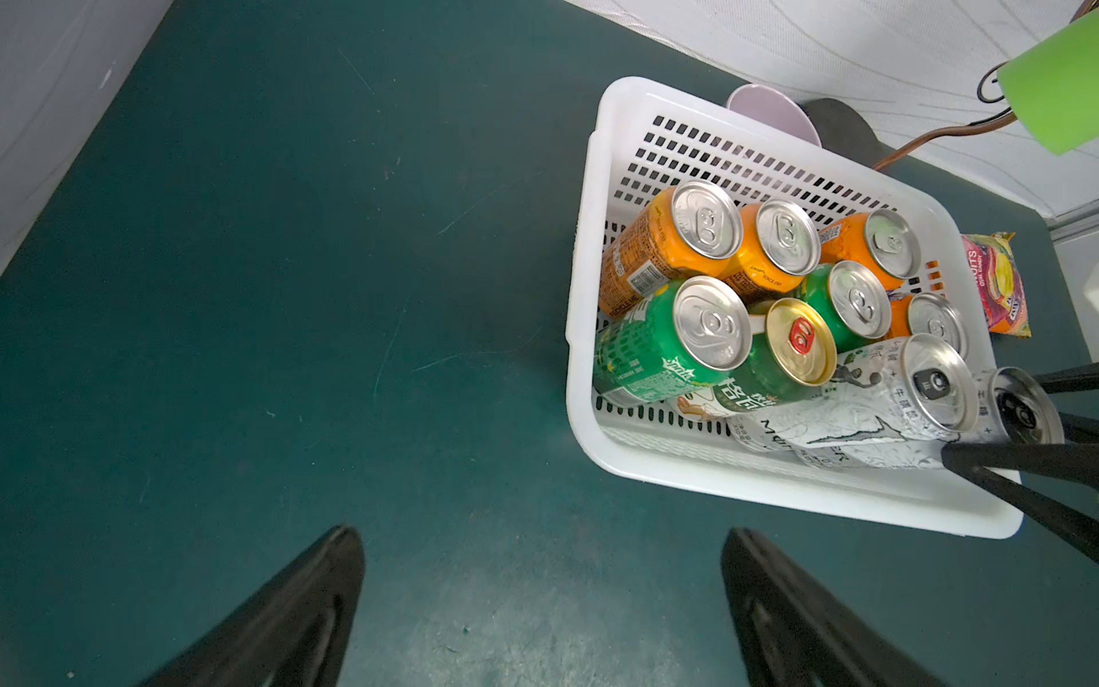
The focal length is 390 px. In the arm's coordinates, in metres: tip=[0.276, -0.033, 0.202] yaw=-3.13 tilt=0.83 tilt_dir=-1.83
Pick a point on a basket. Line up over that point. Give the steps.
Basket: at (665, 137)
Spot straight below the gripper: (468, 498)
Error right in the image ≈ 0.134 m
Error up in the image ≈ 0.255 m
Image right, in the arm's axes = (cos(yaw), sin(yaw)) = (cos(-3.13), sin(-3.13)) = (-1.000, -0.012)
Image up, in the arm's axes = (-sin(yaw), cos(yaw)) = (0.012, -1.000)
Move = error right × image right + error up × image up = 0.134 × (-1.000, -0.012) + 0.255 × (0.012, -1.000) = (-0.131, -0.257) m
New position = tip + move = (0.276, -0.033) + (-0.131, -0.257) = (0.145, -0.290) m
Length of the move = √((-0.131)² + (-0.257)²) = 0.288 m
Lined up already (within 0.02 m)? 0.288 ≥ 0.02, so no
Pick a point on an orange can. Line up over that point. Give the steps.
Orange can: at (876, 239)
Spot straight below the gripper: (468, 498)
Error right in the image ≈ 0.277 m
Error up in the image ≈ 0.168 m
Image right, in the arm's axes = (cos(yaw), sin(yaw)) = (cos(-3.13), sin(-3.13)) = (-1.000, -0.012)
Image up, in the arm's axes = (-sin(yaw), cos(yaw)) = (0.012, -1.000)
Move = error right × image right + error up × image up = 0.277 × (-1.000, -0.012) + 0.168 × (0.012, -1.000) = (-0.275, -0.171) m
New position = tip + move = (0.276, -0.033) + (-0.275, -0.171) = (0.001, -0.204) m
Length of the move = √((-0.275)² + (-0.171)²) = 0.324 m
Lined up already (within 0.02 m)? 0.324 ≥ 0.02, so no
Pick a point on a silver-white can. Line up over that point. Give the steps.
Silver-white can: at (898, 392)
Spot straight below the gripper: (468, 498)
Error right in the image ≈ 0.219 m
Error up in the image ≈ 0.054 m
Image right, in the arm's axes = (cos(yaw), sin(yaw)) = (cos(-3.13), sin(-3.13)) = (-1.000, -0.012)
Image up, in the arm's axes = (-sin(yaw), cos(yaw)) = (0.012, -1.000)
Move = error right × image right + error up × image up = 0.219 × (-1.000, -0.012) + 0.054 × (0.012, -1.000) = (-0.218, -0.057) m
New position = tip + move = (0.276, -0.033) + (-0.218, -0.057) = (0.058, -0.090) m
Length of the move = √((-0.218)² + (-0.057)²) = 0.225 m
Lined up already (within 0.02 m)? 0.225 ≥ 0.02, so no
